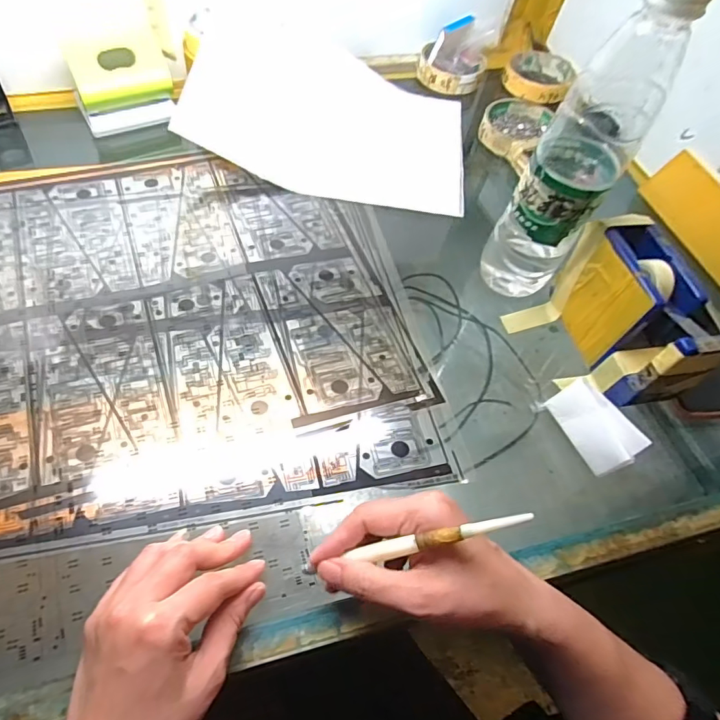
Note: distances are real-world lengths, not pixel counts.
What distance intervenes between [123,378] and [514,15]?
2.404ft

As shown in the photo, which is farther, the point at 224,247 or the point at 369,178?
the point at 369,178

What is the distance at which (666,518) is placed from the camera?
1.215 feet

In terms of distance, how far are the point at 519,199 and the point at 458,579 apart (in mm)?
299

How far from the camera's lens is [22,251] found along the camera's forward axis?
1.367 feet

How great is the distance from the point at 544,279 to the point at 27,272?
1.547 feet

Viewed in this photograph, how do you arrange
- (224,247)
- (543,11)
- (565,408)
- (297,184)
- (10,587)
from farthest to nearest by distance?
(543,11) > (297,184) > (224,247) > (565,408) > (10,587)

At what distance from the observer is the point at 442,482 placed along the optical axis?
1.142ft

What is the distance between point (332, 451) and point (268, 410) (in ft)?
0.192

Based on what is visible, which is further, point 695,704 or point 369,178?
point 369,178

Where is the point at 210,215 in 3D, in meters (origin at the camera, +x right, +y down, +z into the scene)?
(-0.150, -0.140, 0.480)

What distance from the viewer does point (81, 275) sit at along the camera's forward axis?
41.2 cm

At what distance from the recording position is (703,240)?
0.555 meters

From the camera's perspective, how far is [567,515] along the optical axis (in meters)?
0.543

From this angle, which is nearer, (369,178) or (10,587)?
(10,587)

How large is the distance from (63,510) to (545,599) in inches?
11.98

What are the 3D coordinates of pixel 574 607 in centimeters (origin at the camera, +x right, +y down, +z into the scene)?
(12.3, 14.5, 28.1)

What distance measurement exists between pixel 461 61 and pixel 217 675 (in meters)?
0.745

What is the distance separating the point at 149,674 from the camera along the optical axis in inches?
7.97

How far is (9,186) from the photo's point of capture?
463 millimetres

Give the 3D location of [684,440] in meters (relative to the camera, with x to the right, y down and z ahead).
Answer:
(0.381, 0.102, 0.622)

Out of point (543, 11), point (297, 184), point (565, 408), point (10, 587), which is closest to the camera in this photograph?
point (10, 587)

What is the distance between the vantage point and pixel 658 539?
1.175 ft
